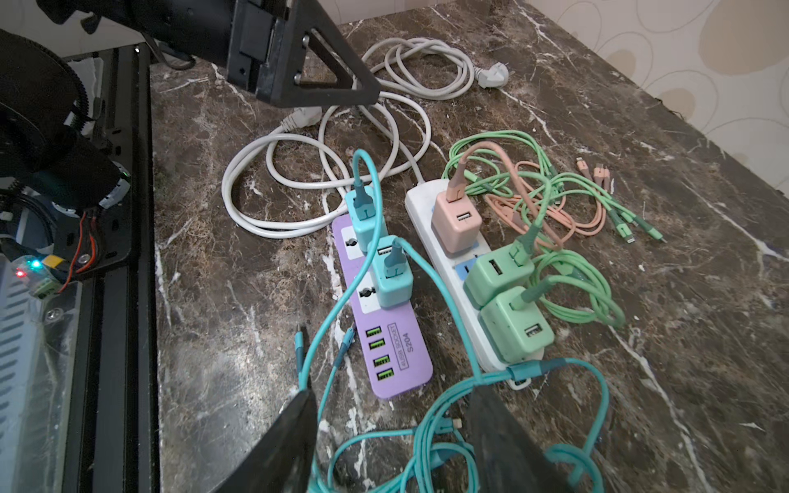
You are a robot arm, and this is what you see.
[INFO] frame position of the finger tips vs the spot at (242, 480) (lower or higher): Higher
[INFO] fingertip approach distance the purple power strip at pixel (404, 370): 86 millimeters
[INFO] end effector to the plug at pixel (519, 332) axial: 76 millimeters
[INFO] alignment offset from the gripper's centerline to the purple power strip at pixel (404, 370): Right 10 millimeters and down 88 millimeters
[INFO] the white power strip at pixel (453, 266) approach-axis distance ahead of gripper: 156 millimeters
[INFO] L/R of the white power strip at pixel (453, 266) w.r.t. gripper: Right
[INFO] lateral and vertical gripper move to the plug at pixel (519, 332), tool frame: Right 84 millimeters and down 44 millimeters
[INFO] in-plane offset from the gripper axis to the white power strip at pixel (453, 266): Right 57 millimeters and down 44 millimeters
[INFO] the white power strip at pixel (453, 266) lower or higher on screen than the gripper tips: Higher
